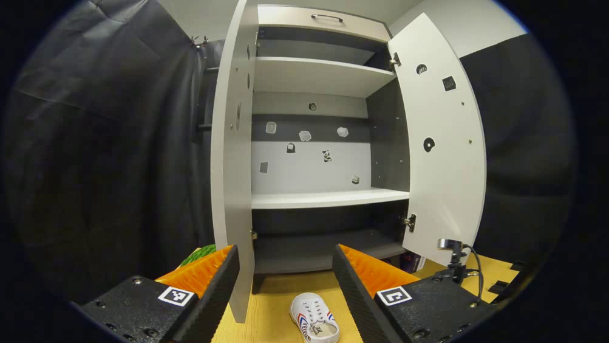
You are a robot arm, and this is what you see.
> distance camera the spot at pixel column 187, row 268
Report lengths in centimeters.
9.2
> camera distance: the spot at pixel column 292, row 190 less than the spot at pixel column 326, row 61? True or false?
false
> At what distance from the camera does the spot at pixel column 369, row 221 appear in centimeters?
78.3
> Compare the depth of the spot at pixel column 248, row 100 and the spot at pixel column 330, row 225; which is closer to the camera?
spot at pixel column 248, row 100
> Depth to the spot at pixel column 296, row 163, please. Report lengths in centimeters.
71.8
